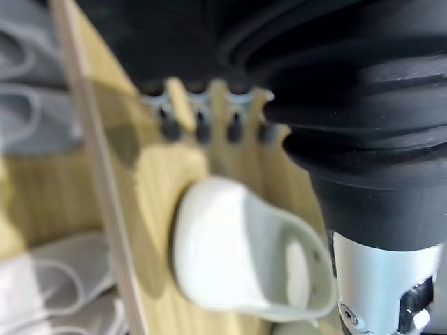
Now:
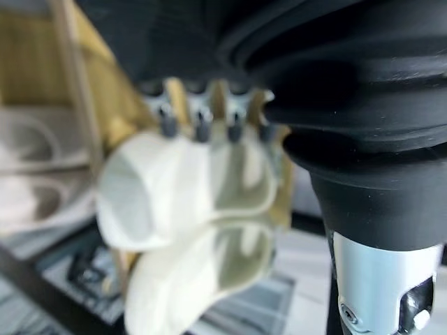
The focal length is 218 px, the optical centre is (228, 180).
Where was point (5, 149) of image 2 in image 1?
[28, 297]
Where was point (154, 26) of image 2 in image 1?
on the gripper
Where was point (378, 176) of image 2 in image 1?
on the gripper
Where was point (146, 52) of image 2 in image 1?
on the gripper
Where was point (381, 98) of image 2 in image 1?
on the gripper
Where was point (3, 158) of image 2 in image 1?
[26, 308]
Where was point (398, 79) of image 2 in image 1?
on the gripper
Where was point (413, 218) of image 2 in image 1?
on the gripper
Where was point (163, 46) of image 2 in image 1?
on the gripper
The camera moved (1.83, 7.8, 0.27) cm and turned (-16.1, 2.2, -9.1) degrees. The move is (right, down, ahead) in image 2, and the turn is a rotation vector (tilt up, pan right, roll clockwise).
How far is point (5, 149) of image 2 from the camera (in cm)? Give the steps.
Same point in image 1: (28, 297)
Lens distortion: small
With the camera's turn undone = (28, 297) rotated by (16.1, -2.2, 9.1) degrees = (19, 199)
Parallax in y = 199 - 149 = 50 px
Pixels from centre = 199 - 180 = 19 px
Depth = (focal length * move down - pixels from centre * move ahead) / parallax = (218 * 7.8 - 19 * 0.27) / 50 = (1700.4 - 5.13) / 50 = 1695.27 / 50 = 33.9 cm
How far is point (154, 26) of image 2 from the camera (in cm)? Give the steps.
Same point in image 1: it moves with the camera, so can't triangulate
Estimated depth: about 6.6 cm
